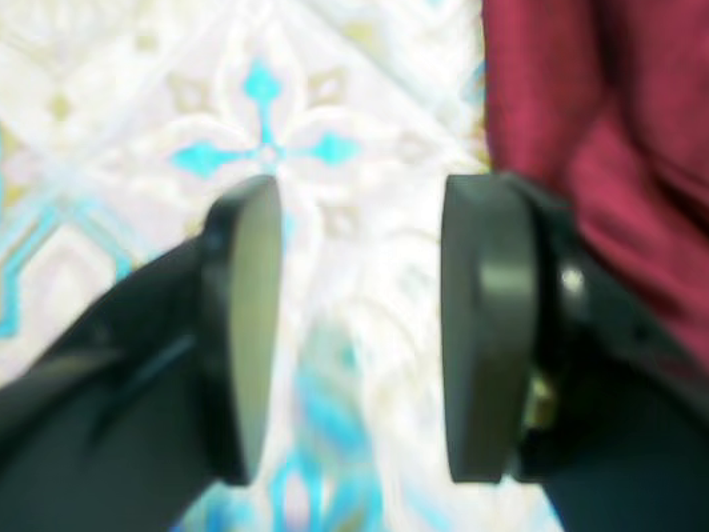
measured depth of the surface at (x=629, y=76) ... 24.6 cm
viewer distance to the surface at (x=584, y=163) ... 24.0 cm
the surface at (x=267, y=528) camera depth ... 21.1 cm
